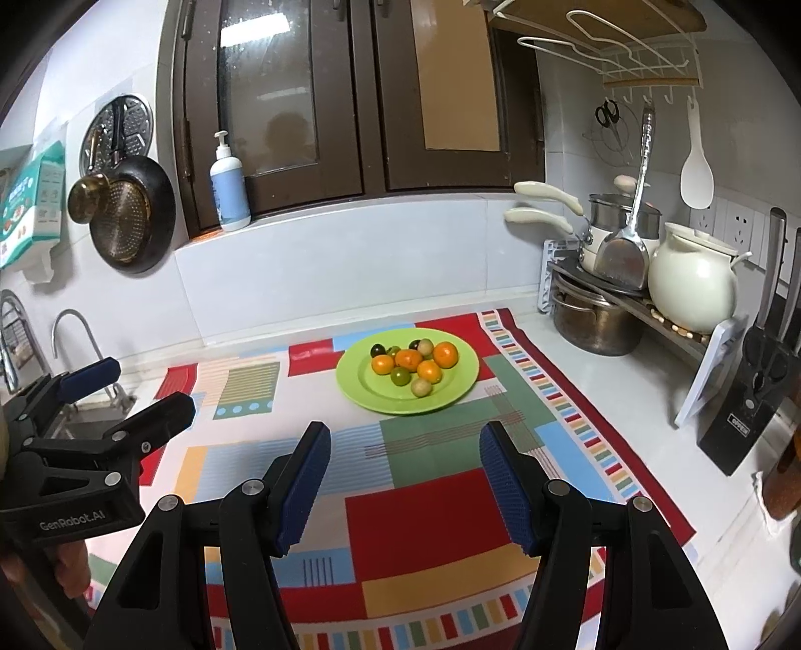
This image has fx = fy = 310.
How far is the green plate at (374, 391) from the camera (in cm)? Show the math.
Real span ≈ 21.7 cm
Edges: (336, 371), (478, 371)
Span in pixels = 478 − 336 = 142 px
Depth = focal length × real span ÷ span in pixels = 310 × 21.7 ÷ 142 = 47.4 cm
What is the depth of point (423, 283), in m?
0.574
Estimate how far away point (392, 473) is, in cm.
32.6
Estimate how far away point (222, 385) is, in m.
0.486
